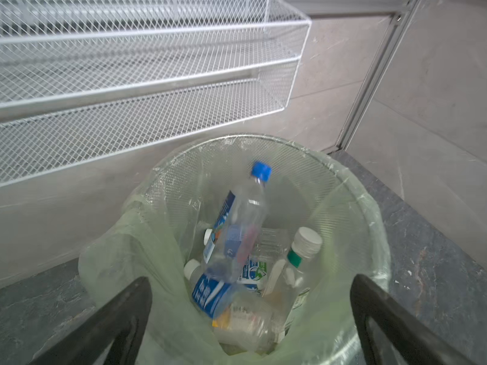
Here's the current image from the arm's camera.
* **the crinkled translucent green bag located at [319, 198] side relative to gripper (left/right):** Right.
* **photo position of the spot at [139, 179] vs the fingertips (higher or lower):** Higher.
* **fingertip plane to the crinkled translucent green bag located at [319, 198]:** 7.4 in.
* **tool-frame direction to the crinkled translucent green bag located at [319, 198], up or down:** Down.
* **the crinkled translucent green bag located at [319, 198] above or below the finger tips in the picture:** Above.
